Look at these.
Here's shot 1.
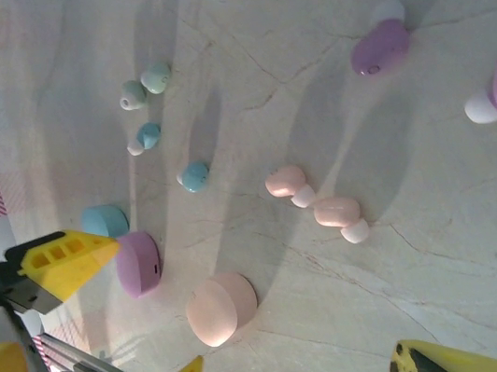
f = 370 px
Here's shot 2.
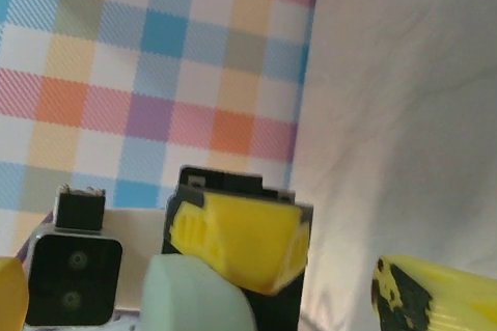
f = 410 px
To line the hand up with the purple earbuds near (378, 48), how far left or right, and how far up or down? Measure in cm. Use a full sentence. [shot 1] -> The gripper is lined up with the purple earbuds near (378, 48) once it moves 6.6 centimeters to the right and 7.1 centimeters up.
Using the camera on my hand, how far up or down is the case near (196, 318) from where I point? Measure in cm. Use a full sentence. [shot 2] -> Measured in the wrist cam image, the case near (196, 318)'s vertical distance from the end effector's aim line is 1.7 centimeters down.
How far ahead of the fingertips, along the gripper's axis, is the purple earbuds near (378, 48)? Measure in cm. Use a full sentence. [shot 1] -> The gripper's remaining advance to be level with the purple earbuds near (378, 48) is 8.6 centimeters.
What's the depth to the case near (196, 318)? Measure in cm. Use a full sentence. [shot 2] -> As far as I can tell, the case near (196, 318) is 10.3 centimeters from the camera.
